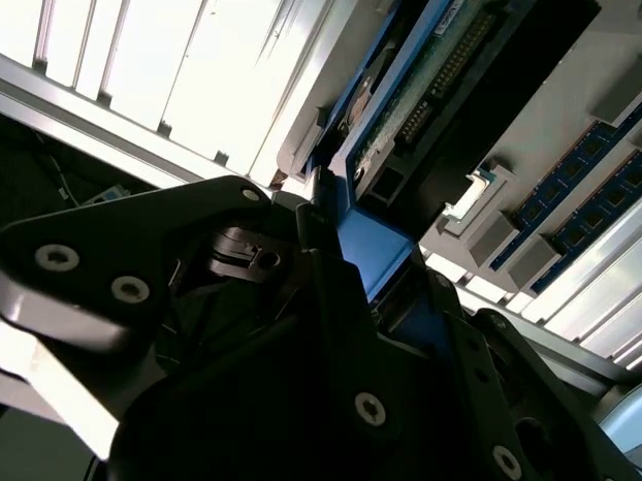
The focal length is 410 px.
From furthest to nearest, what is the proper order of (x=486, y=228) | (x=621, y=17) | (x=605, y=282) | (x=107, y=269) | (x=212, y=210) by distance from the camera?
(x=605, y=282) → (x=486, y=228) → (x=621, y=17) → (x=212, y=210) → (x=107, y=269)

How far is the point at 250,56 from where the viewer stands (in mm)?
239

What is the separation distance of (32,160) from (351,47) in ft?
4.06

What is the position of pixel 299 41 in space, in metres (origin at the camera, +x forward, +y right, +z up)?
(0.234, -0.012, 0.114)

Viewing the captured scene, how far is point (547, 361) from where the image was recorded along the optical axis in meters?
0.35

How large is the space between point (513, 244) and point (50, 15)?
309 millimetres

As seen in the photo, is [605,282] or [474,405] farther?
[605,282]

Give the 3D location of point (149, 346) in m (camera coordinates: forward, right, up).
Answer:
(0.068, -0.029, -0.018)

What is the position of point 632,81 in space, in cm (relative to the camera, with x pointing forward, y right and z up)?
(21.8, 16.8, 8.6)

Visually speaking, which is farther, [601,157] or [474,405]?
[601,157]

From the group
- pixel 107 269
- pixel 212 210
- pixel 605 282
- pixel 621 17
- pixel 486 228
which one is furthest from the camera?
pixel 605 282

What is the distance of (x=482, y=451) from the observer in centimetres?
6.7

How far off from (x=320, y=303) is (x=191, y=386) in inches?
1.14

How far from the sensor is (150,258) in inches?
2.95

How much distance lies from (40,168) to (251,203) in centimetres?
131.6

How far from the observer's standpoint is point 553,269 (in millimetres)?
266

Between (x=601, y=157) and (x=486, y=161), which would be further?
(x=486, y=161)

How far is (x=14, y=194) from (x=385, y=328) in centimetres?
141.6

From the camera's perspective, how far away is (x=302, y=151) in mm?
254

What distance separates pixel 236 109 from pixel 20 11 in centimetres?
13.2

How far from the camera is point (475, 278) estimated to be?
0.31 m

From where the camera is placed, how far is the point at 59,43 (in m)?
0.24

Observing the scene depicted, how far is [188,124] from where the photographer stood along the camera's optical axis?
0.26 meters
